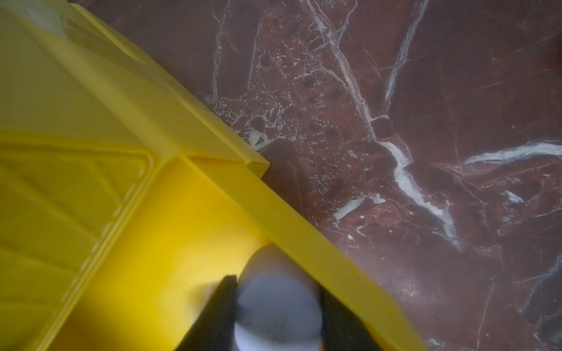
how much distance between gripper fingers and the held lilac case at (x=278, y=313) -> 19 millimetres.
